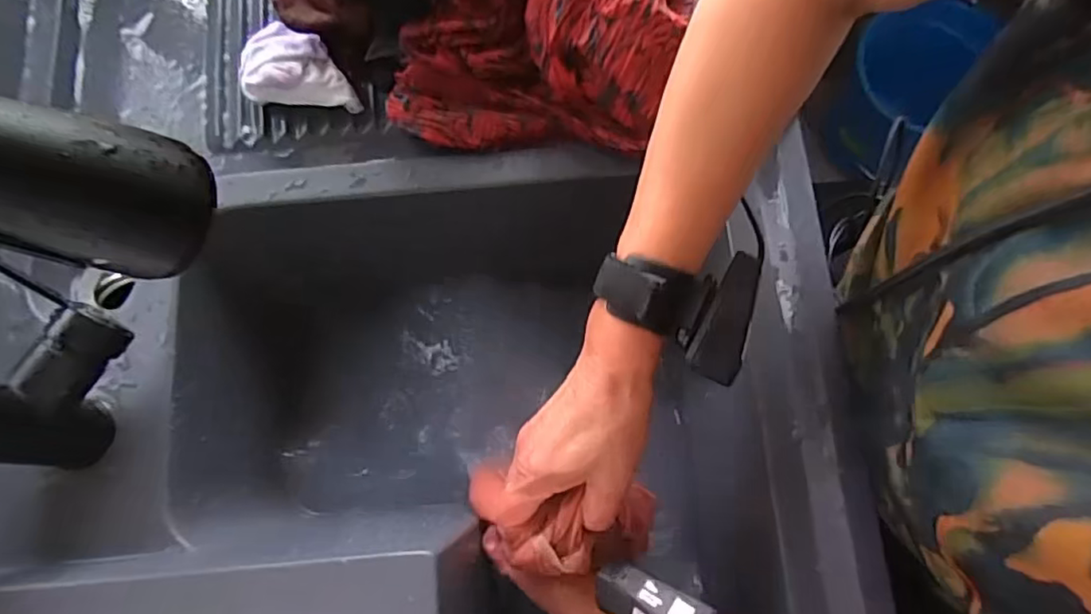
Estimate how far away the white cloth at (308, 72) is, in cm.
46.7
